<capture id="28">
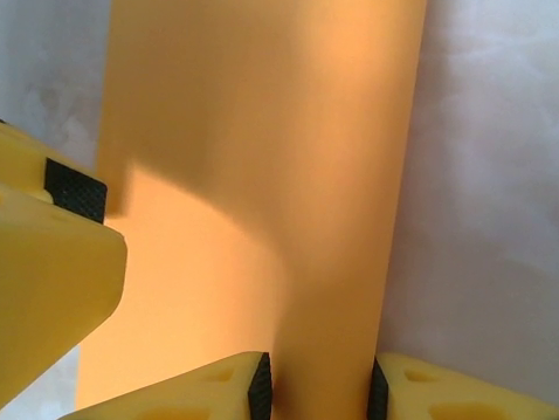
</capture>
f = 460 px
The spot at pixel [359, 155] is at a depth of 0.08m.
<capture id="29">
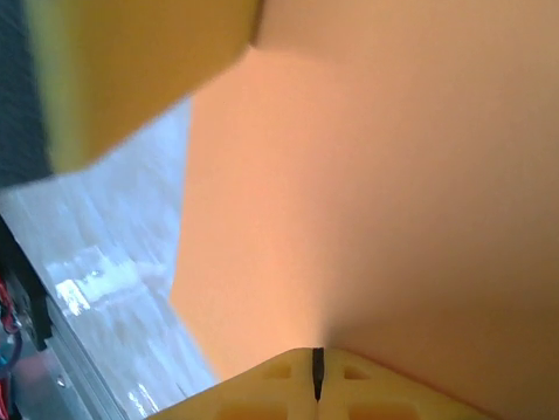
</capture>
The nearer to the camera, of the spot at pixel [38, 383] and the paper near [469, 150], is the paper near [469, 150].
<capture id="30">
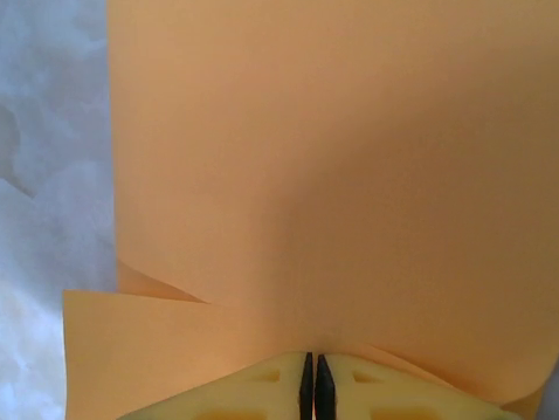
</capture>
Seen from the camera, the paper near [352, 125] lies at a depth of 0.08m.
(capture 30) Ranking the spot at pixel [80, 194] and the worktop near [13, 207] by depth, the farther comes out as the worktop near [13, 207].
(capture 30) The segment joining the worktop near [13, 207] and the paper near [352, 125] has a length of 0.12m.
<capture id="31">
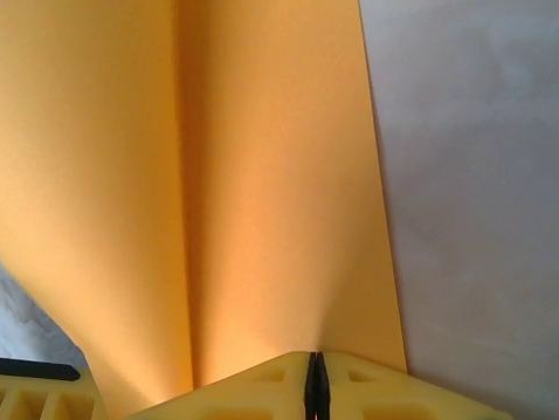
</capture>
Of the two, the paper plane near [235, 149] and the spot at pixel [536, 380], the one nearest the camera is the spot at pixel [536, 380].
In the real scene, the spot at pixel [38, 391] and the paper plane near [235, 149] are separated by 0.10m, point to point.
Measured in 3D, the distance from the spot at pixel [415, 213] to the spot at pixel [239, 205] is 0.04m.
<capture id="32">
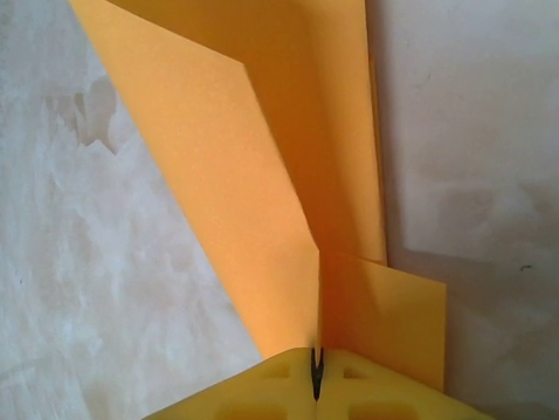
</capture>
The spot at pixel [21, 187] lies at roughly 0.26m from the camera.
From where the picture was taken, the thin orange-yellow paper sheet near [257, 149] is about 0.09m away.
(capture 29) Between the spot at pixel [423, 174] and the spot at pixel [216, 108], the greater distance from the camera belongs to the spot at pixel [216, 108].
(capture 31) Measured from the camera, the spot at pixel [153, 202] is 0.11m away.
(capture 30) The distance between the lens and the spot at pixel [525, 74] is 0.06m.
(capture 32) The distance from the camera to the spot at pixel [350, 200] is 0.09m.
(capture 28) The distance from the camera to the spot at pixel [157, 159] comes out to 0.12m.
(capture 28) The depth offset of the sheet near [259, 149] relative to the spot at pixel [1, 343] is 0.04m.
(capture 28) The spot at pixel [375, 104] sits 0.08m from the camera.
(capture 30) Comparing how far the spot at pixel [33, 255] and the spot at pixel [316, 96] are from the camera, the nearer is the spot at pixel [316, 96].
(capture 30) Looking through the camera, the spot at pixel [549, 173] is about 0.06m away.
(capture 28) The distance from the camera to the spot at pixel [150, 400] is 0.07m.
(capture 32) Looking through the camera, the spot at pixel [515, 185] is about 0.07m away.
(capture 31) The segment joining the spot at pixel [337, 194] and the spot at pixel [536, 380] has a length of 0.04m.
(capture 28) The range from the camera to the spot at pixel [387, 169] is 0.08m.
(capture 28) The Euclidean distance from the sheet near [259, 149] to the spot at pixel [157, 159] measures 0.03m.
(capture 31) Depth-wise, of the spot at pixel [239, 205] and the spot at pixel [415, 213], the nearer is the spot at pixel [415, 213].
